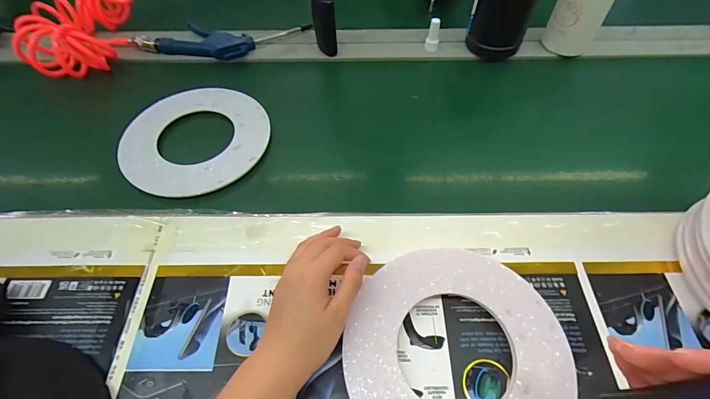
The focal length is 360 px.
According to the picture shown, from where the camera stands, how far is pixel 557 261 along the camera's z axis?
383mm

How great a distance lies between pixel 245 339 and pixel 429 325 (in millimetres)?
177

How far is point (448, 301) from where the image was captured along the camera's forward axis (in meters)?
0.363

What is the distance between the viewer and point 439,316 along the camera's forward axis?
35.5 cm

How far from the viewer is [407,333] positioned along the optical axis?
0.347 meters

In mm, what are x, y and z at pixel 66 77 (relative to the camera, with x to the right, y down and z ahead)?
(-442, -187, 556)

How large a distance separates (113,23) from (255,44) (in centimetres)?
25.8

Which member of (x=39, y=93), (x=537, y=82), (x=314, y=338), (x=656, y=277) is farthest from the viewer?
(x=537, y=82)

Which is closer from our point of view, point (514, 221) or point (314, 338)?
point (314, 338)

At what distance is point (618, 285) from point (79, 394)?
0.512 meters

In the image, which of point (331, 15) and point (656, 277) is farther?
point (331, 15)

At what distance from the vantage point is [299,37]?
0.624 meters

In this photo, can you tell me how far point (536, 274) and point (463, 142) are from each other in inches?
14.64

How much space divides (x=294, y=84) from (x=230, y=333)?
379 mm

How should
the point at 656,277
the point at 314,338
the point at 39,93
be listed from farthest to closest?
the point at 39,93, the point at 656,277, the point at 314,338

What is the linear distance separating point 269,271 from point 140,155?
24.2cm

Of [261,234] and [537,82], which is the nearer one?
[261,234]

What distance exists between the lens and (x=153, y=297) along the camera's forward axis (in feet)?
1.223

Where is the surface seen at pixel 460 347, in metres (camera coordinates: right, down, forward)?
(0.099, 0.138, 0.339)

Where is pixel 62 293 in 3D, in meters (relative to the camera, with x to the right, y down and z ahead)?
(-0.304, 0.098, 0.378)

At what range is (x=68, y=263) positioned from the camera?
39.2cm

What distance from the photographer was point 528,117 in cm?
70.4

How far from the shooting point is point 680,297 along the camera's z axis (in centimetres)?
35.7
